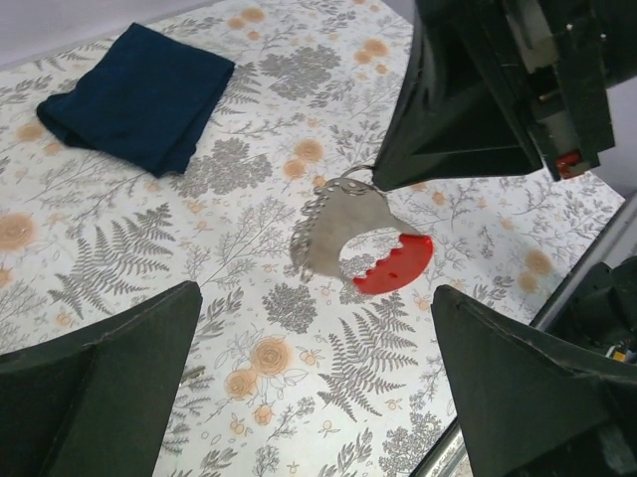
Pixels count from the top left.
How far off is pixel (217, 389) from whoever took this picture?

That's 38.7 cm.

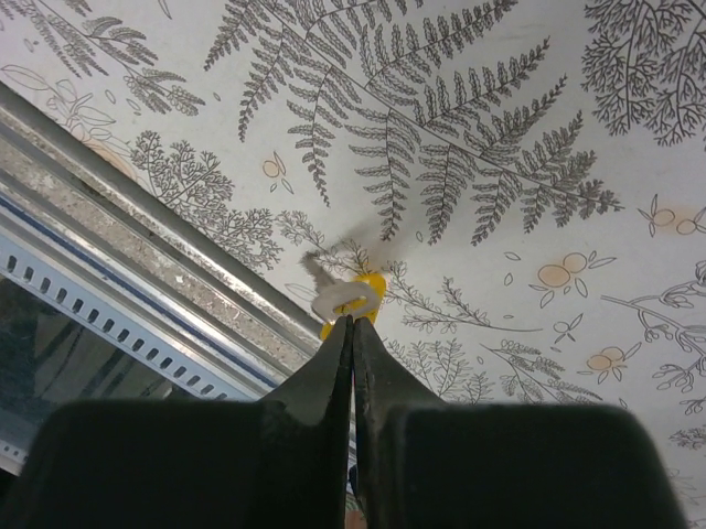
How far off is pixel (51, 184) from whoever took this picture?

That's 21.4 cm.

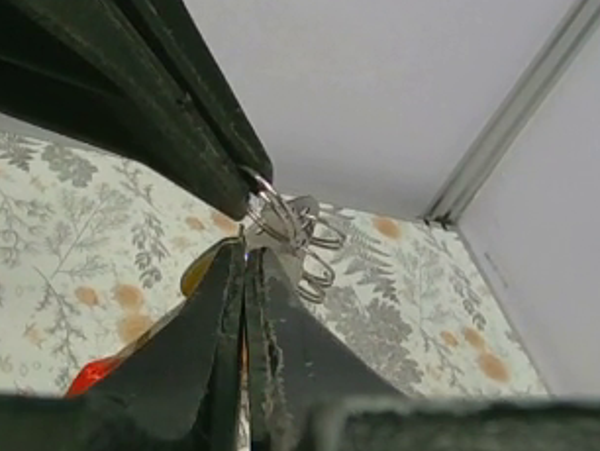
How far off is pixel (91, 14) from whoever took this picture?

That's 14.3 cm.

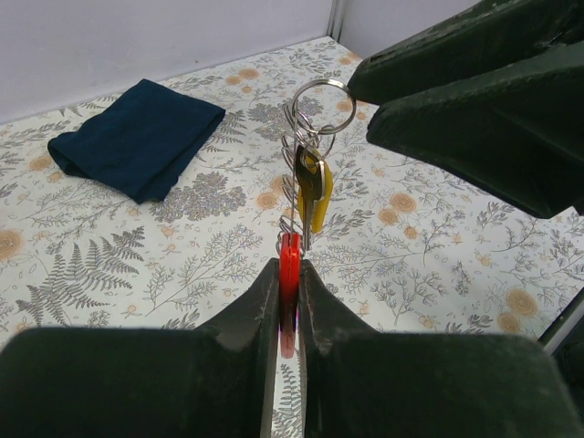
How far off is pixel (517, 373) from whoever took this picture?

That's 3.2 cm.

